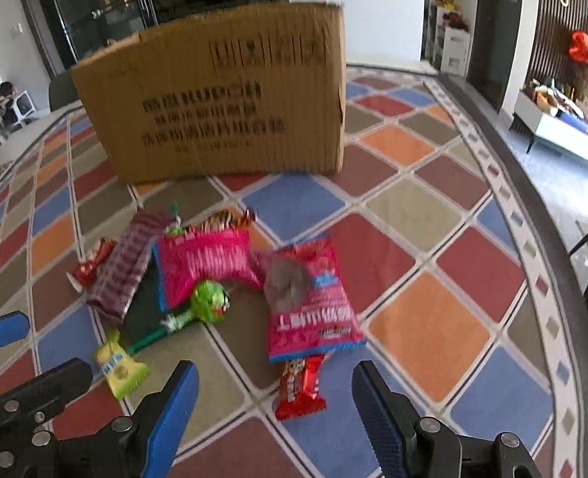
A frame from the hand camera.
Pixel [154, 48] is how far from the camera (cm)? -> Approx. 17.4 centimeters.
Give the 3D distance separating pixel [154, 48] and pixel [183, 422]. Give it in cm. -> Approx. 23.8 centimeters.
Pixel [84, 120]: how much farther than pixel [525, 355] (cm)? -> Approx. 35.7 centimeters.
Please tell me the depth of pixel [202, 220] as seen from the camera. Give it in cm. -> Approx. 24.4 centimeters.
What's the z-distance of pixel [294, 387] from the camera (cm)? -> Approx. 13.7 centimeters.
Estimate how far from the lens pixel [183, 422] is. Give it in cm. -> Approx. 8.5 centimeters.
